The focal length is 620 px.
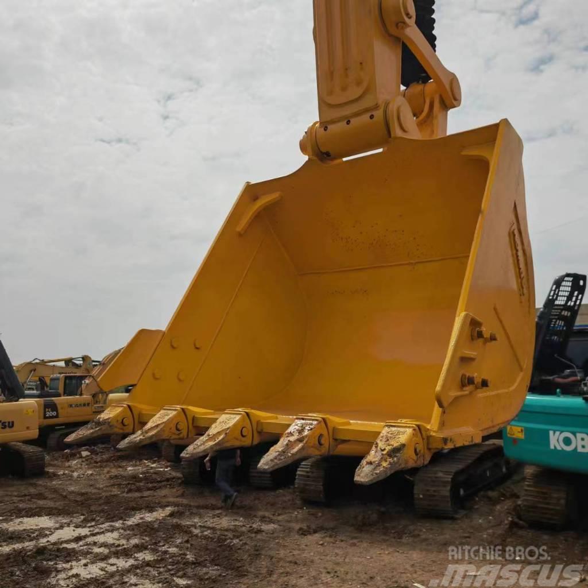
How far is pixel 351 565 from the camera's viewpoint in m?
3.07

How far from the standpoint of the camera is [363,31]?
459 cm

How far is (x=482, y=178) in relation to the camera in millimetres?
4672

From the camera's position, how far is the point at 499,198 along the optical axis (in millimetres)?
4137

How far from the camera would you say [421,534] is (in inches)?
141

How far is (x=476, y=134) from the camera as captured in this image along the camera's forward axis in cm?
446

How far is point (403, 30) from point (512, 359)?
259 cm

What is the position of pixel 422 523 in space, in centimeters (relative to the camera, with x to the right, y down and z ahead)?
(79, 141, 379)

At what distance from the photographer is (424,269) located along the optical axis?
5.23 metres

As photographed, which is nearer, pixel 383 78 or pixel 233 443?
pixel 233 443

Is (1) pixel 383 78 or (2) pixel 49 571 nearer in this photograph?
(2) pixel 49 571

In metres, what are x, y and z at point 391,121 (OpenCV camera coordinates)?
(0.73, -1.28, 4.59)

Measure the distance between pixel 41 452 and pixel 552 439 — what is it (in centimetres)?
562

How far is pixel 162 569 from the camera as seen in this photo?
9.99 ft

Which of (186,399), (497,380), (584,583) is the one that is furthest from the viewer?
(186,399)

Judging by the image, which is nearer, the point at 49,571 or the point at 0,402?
the point at 49,571

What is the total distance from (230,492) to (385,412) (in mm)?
1285

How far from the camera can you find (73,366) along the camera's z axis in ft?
44.1

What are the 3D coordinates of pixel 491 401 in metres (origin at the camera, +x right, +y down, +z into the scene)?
(1.27, 0.69, 3.96)

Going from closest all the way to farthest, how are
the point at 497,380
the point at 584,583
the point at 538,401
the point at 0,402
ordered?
the point at 584,583 → the point at 538,401 → the point at 497,380 → the point at 0,402

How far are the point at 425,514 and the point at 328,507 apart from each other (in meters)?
0.71

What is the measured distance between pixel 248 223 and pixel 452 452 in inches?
98.0

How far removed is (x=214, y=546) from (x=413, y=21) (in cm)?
397
